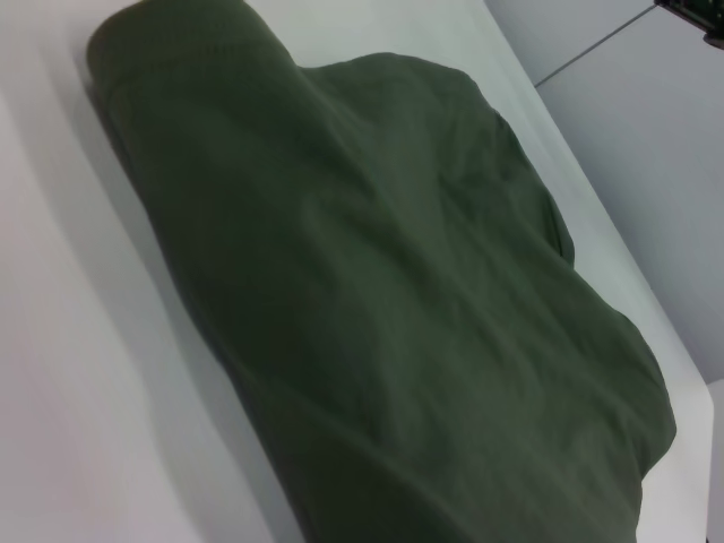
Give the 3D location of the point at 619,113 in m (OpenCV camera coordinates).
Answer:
(0.296, -0.182, 0.778)

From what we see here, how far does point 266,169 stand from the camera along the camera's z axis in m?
0.21

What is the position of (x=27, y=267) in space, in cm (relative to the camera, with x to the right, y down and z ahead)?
(-8.2, -0.2, 17.4)

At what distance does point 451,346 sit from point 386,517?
0.232 feet

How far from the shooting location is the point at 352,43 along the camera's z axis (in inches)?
16.07

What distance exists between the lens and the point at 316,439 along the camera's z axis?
0.641 feet

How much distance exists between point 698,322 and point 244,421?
2.356 ft

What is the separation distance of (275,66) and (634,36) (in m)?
0.66

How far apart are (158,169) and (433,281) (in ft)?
0.33

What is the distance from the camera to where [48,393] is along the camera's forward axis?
163mm

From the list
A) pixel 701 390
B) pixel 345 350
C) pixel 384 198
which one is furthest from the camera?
pixel 701 390

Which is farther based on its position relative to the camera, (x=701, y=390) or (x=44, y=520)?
(x=701, y=390)

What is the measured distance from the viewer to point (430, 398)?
0.709 feet

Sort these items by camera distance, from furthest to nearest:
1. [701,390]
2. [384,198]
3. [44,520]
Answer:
[701,390], [384,198], [44,520]

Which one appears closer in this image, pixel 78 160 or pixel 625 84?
pixel 78 160

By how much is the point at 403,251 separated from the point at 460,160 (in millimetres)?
123

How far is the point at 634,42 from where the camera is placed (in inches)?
29.78

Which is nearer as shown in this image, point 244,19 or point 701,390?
point 244,19

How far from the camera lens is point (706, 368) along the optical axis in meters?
0.79

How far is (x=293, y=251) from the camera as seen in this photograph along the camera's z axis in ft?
0.67

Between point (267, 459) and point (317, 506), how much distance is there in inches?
0.82

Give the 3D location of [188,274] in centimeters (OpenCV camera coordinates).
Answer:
(-5.0, -0.1, 20.9)

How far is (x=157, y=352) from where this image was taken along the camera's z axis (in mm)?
193
